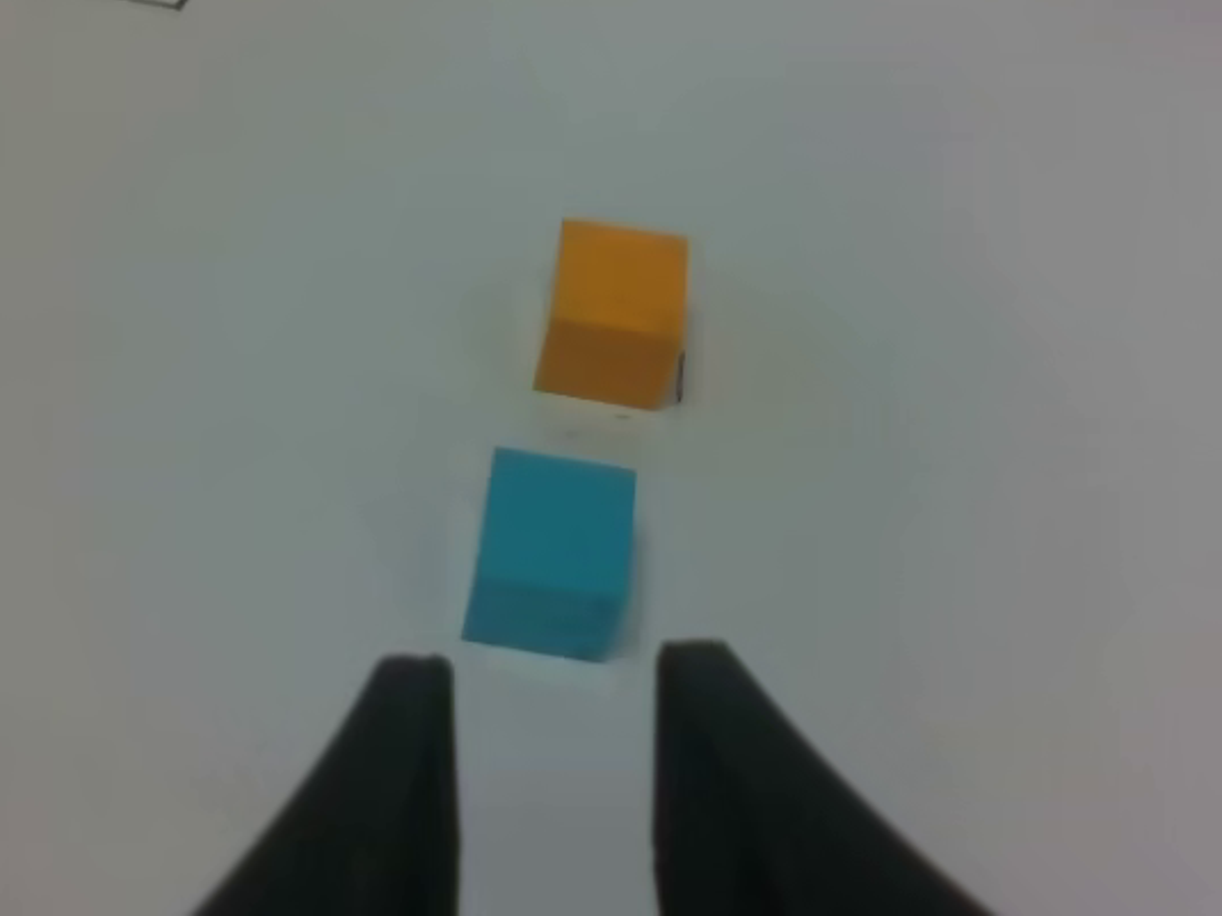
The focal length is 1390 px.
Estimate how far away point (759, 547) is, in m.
0.411
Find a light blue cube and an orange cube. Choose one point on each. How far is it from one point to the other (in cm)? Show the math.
Light blue cube: at (549, 551), depth ≈ 36.1 cm
Orange cube: at (615, 311), depth ≈ 41.0 cm
Difference in the image plane ≈ 6.8 cm
Depth difference = 41.0 − 36.1 = 4.9 cm
Distance = √(difference in the image plane² + depth difference²) = √(6.8² + 4.9²) = 8.4 cm
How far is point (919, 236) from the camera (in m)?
0.497
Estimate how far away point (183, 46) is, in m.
0.507
